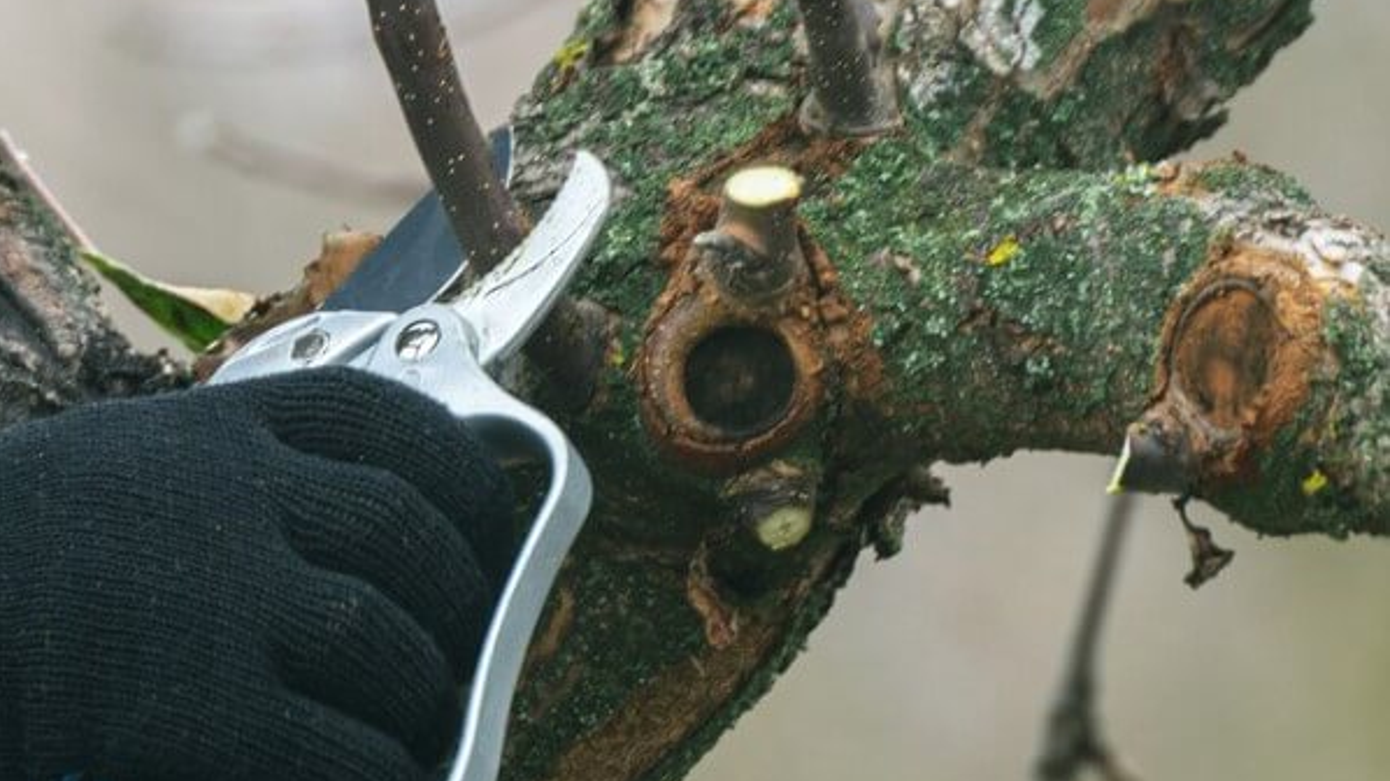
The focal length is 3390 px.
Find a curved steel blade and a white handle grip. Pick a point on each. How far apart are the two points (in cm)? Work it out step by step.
Curved steel blade: at (538, 266), depth ≈ 67.9 cm
White handle grip: at (496, 672), depth ≈ 62.7 cm
Offset across the image ≈ 7.8 cm
Depth offset = 67.9 − 62.7 = 5.2 cm
Distance = √(offset across the image² + depth offset²) = √(7.8² + 5.2²) = 9.4 cm
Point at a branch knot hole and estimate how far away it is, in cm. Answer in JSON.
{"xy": [735, 333], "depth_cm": 70.1}
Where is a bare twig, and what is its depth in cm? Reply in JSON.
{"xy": [1079, 677], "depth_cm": 116.3}
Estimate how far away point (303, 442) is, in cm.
66.3
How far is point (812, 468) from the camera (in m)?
0.698
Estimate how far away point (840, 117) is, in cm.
72.9
